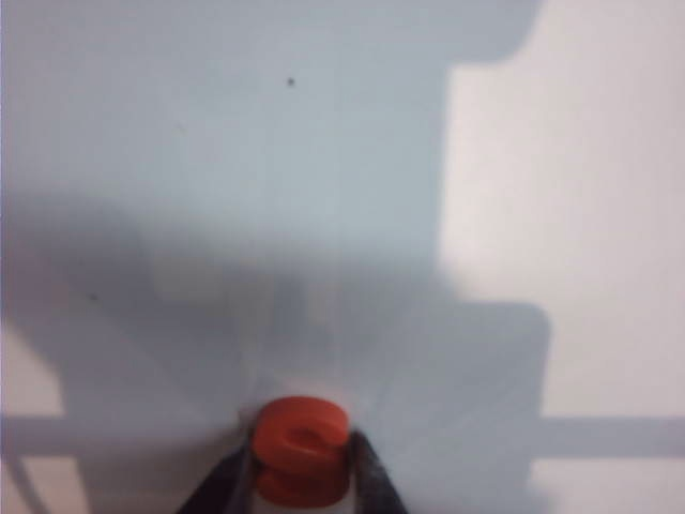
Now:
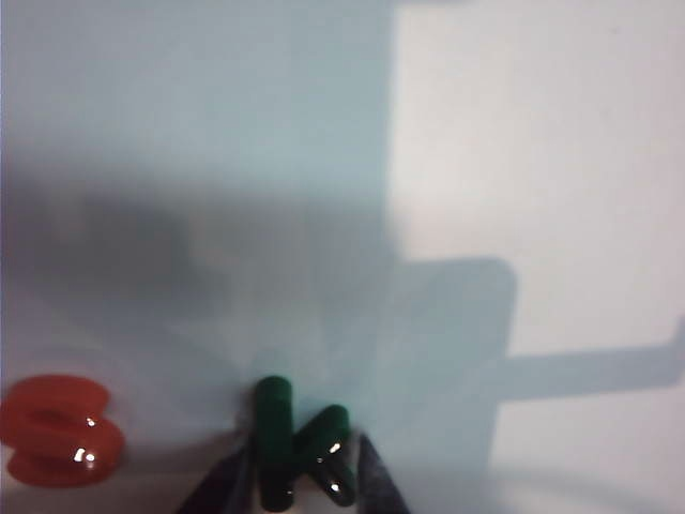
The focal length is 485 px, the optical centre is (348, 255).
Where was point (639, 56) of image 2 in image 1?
out of view
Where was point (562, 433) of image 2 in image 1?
out of view
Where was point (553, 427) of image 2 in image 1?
out of view
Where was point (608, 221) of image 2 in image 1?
out of view
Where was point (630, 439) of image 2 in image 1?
out of view
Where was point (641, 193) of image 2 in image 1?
out of view
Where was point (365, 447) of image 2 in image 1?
on the gripper
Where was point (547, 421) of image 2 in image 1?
out of view
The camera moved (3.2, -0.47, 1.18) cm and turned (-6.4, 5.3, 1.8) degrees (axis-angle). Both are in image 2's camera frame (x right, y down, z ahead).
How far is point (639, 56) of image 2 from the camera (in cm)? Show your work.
In image 1: out of view, so can't triangulate
Depth ≈ 7.2 cm
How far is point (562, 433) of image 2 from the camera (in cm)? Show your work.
In image 1: out of view, so can't triangulate
Depth ≈ 10.7 cm
